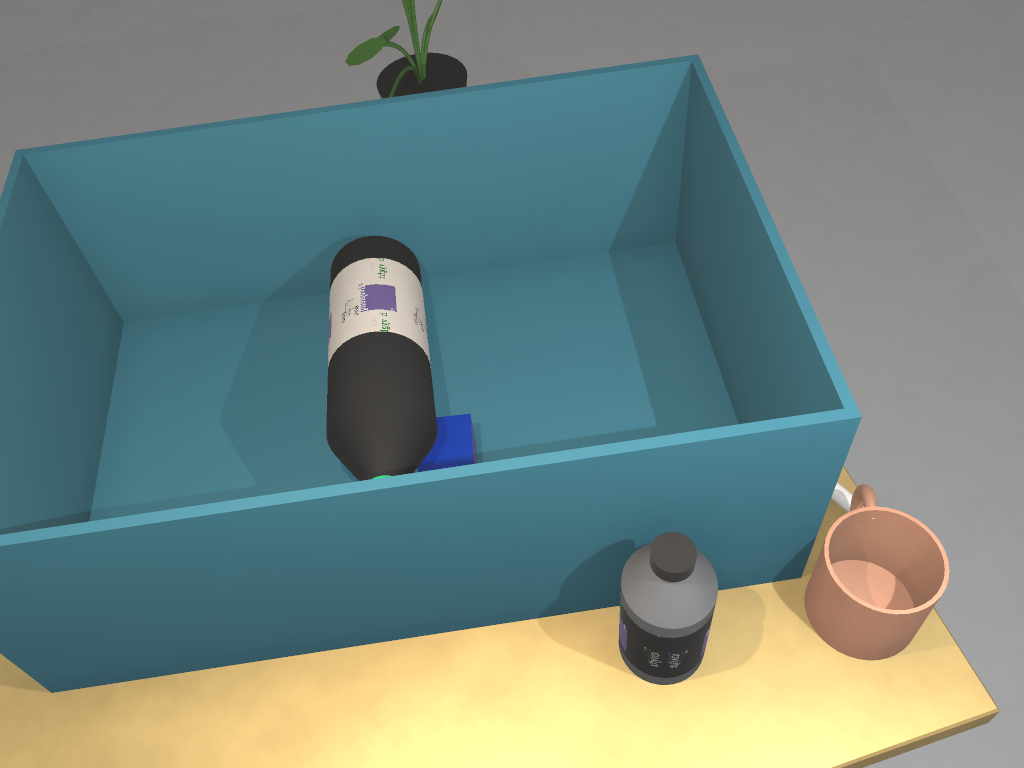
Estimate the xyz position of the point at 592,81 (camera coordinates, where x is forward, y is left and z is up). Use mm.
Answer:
(822, -71, 266)

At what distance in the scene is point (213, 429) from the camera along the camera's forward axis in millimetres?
881

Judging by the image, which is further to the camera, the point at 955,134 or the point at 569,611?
the point at 955,134

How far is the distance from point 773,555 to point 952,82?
82.26 inches

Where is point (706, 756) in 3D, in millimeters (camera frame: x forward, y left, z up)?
(671, -139, -267)

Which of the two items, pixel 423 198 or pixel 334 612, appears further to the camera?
pixel 423 198

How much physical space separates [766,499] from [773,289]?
0.156 meters

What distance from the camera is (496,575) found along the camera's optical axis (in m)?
0.678

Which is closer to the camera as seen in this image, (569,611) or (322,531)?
(322,531)

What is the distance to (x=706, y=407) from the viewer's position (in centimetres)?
85.5

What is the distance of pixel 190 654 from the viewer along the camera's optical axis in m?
0.714

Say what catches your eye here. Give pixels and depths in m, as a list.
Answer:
- mug [879, 576]: 0.741 m

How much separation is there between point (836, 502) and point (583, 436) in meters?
0.222

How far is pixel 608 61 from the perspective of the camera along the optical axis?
2.529 metres

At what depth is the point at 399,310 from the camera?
81.0cm

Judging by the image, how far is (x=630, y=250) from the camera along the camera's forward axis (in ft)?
3.237

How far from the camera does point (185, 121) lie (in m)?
2.501

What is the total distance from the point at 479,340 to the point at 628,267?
7.01 inches
